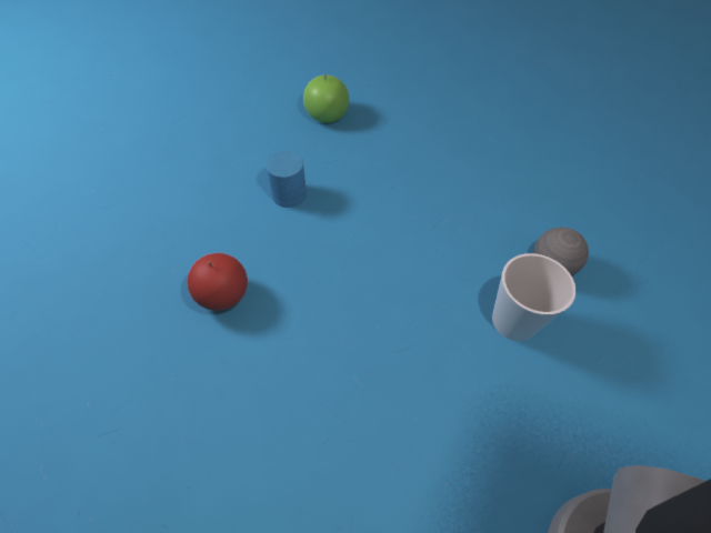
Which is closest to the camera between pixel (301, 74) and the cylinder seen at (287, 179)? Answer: the cylinder seen at (287, 179)
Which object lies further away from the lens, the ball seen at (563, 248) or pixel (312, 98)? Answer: pixel (312, 98)
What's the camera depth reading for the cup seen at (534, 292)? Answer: 22.7 inches
